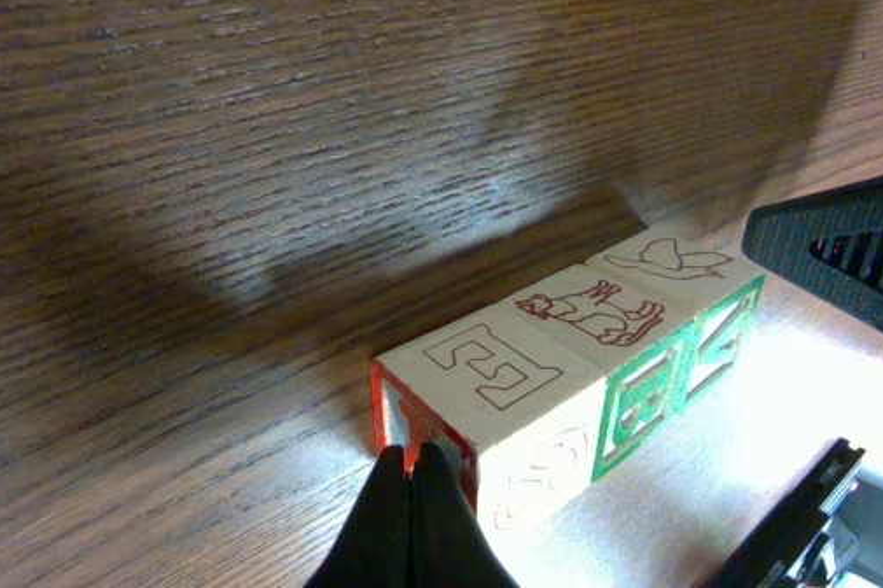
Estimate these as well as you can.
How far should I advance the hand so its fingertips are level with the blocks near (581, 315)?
3.0 cm
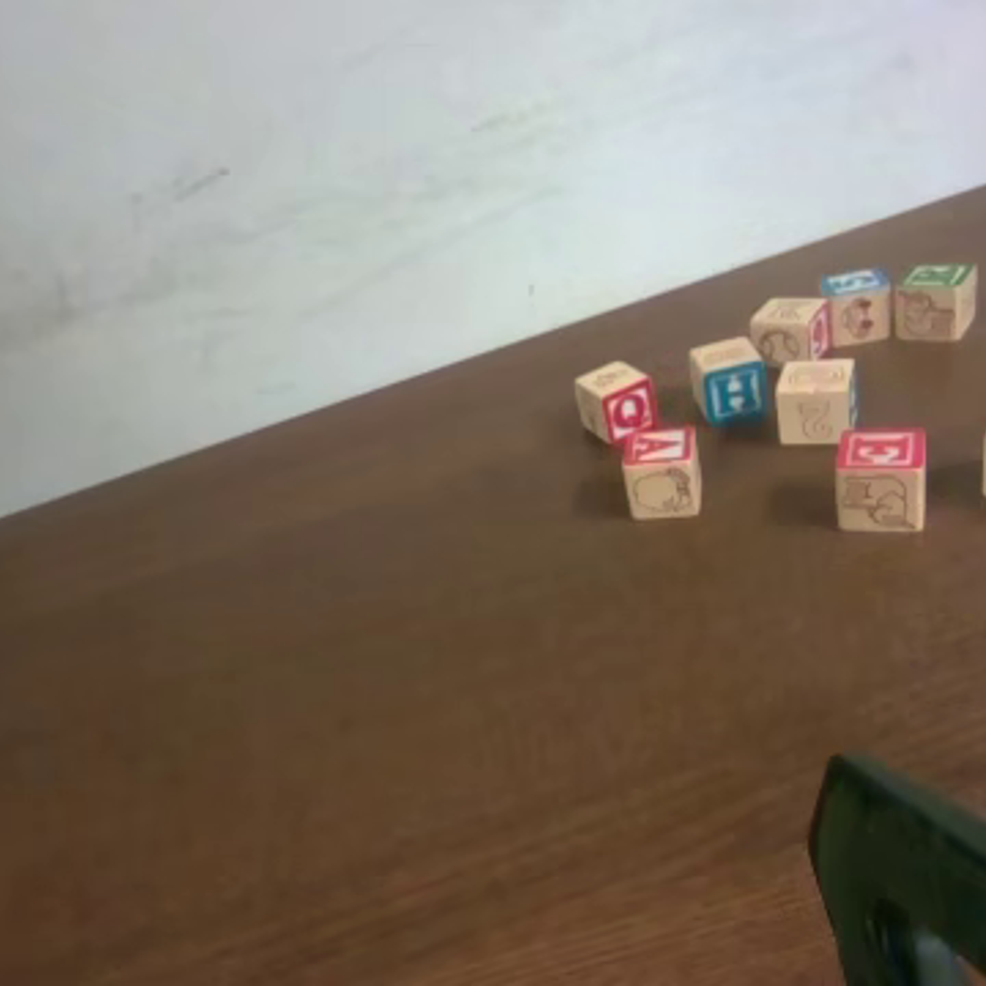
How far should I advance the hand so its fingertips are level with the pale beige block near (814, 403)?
31.2 cm
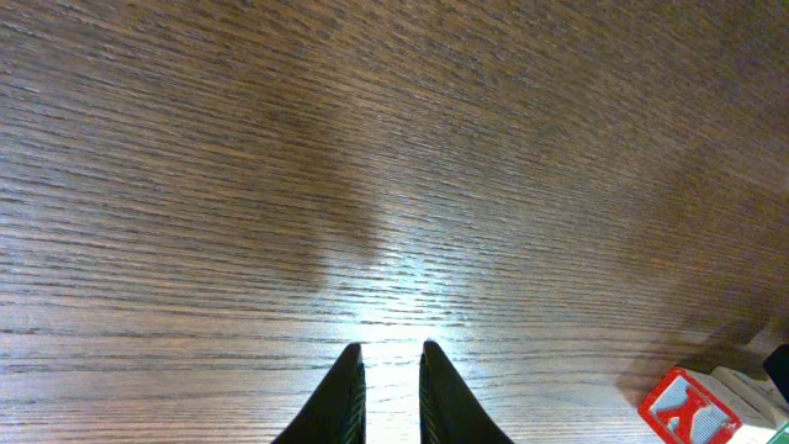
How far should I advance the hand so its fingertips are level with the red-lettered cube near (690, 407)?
4.8 cm
